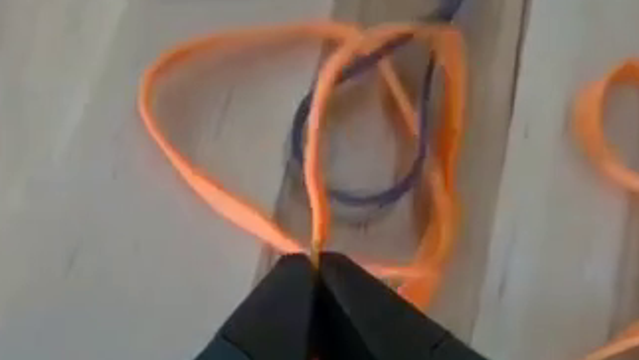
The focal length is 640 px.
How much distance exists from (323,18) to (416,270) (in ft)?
0.19

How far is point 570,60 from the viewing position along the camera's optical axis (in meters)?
0.15

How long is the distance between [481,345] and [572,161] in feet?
0.15

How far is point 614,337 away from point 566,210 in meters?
0.03

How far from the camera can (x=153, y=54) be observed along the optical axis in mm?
135

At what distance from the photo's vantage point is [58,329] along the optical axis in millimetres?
116

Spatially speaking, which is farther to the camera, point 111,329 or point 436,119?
point 436,119

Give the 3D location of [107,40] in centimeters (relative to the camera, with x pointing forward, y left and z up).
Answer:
(13.4, 4.6, 3.0)

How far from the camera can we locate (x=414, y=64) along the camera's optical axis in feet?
0.47

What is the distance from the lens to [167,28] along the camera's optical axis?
0.14 m

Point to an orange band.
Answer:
[303, 137]

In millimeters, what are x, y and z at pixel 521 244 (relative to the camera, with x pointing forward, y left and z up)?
(134, -40, -13)

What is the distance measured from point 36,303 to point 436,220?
0.259ft

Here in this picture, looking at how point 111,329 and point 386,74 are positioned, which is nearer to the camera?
point 111,329

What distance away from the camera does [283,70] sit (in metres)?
0.14

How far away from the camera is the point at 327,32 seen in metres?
0.14

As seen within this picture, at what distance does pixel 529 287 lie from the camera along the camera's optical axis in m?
0.13
